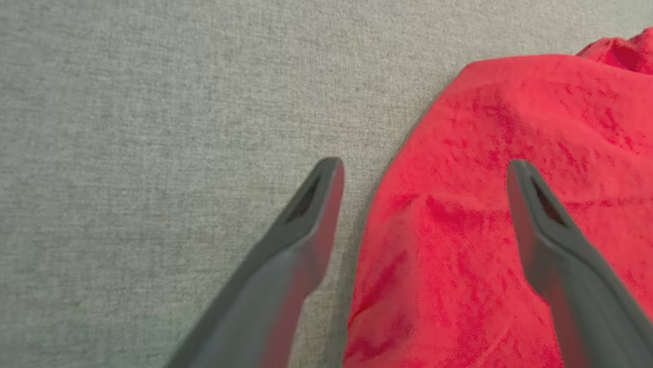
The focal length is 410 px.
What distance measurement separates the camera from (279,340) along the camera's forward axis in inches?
2.89

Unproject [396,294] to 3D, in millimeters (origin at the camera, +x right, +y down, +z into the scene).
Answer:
(23, 36, 133)

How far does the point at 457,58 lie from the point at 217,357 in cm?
18.7

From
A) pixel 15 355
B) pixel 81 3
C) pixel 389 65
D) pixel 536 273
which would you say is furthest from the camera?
pixel 389 65

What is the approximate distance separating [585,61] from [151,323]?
193 millimetres

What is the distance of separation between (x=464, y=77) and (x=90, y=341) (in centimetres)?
16.9

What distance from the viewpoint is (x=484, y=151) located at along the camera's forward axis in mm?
164

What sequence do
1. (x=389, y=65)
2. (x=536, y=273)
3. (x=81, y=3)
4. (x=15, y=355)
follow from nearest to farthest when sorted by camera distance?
1. (x=536, y=273)
2. (x=15, y=355)
3. (x=81, y=3)
4. (x=389, y=65)

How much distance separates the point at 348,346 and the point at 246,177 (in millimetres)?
70

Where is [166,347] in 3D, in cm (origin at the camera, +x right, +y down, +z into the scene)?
(-4.9, 5.1, 14.1)

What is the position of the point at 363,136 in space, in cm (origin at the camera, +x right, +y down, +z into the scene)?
(1.6, -2.1, 17.5)

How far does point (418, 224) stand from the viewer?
0.142 m

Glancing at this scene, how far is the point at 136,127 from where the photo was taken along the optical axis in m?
0.153

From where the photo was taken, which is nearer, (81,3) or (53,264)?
(53,264)

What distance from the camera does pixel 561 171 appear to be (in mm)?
150

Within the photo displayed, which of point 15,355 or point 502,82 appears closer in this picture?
point 15,355

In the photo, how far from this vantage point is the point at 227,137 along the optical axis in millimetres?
160

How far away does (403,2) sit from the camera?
0.204 m

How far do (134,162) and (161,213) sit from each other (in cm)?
2.0

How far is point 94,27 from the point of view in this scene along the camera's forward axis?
158 millimetres

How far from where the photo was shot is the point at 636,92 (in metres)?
0.149

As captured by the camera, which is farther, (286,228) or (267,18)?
(267,18)

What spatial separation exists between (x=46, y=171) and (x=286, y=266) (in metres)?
0.106
